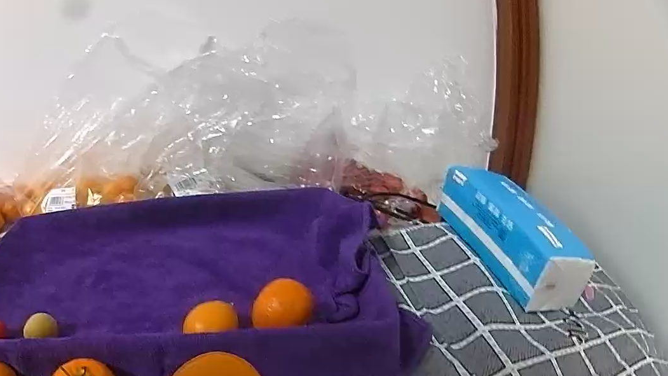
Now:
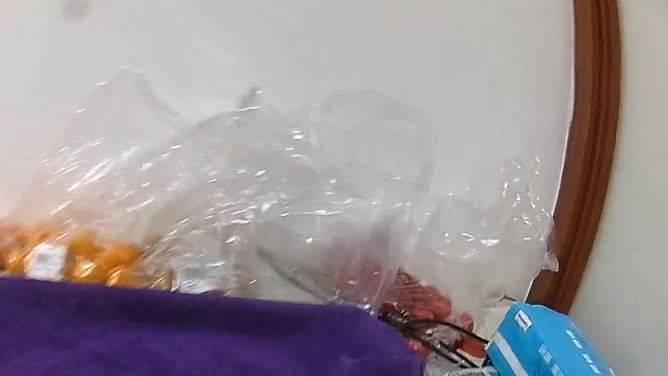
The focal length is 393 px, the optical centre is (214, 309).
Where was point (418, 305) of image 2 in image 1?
[374, 183]
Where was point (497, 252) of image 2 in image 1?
[437, 137]
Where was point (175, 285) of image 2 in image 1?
[173, 194]
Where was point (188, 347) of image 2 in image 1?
[190, 236]
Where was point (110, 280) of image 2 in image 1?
[118, 200]
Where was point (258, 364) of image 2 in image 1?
[248, 238]
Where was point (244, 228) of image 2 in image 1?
[219, 140]
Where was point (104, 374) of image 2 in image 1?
[127, 264]
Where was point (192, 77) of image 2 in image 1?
[158, 36]
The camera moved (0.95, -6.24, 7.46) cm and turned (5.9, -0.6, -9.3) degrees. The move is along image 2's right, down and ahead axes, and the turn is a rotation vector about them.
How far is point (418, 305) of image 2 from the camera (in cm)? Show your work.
Match in image 1: (374, 183)
Lens distortion: too large to triangulate
Depth ≈ 32.0 cm
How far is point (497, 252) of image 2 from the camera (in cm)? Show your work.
Match in image 1: (437, 137)
Lens distortion: too large to triangulate
Depth ≈ 32.9 cm
